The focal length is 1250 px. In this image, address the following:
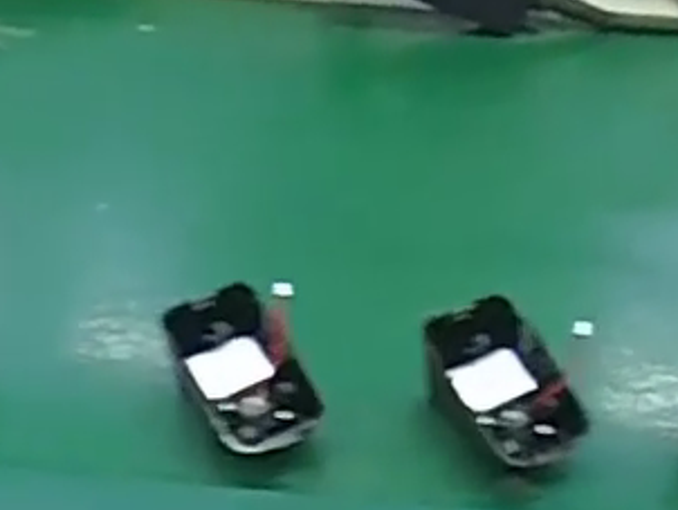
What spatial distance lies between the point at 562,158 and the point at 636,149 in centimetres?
5.4

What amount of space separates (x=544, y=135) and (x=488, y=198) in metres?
0.057

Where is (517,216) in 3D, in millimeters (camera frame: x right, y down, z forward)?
(122, -26, 858)

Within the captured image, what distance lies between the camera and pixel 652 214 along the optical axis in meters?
0.898

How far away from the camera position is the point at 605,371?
0.945 meters

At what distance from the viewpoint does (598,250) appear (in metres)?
0.901

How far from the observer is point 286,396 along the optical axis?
1.596ft

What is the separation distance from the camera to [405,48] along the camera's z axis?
30.88 inches

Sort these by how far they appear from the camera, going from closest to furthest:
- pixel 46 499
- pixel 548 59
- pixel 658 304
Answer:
pixel 46 499
pixel 548 59
pixel 658 304

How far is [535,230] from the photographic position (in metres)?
0.868

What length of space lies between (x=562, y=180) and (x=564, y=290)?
84mm

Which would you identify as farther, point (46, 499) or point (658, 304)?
point (658, 304)

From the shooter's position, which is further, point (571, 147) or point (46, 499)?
point (571, 147)

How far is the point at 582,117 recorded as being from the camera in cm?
84.8

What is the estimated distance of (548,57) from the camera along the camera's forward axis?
81.2 centimetres

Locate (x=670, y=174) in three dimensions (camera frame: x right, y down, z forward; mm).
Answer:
(234, -57, 885)

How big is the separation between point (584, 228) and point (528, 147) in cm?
8.2

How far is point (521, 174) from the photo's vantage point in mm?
847

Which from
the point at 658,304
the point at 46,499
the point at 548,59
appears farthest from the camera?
the point at 658,304

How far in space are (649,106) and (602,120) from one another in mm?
33

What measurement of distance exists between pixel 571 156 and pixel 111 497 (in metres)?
0.495

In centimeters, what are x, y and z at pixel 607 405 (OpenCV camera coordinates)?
(20.3, 11.4, 94.4)

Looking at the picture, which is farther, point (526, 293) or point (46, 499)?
point (526, 293)
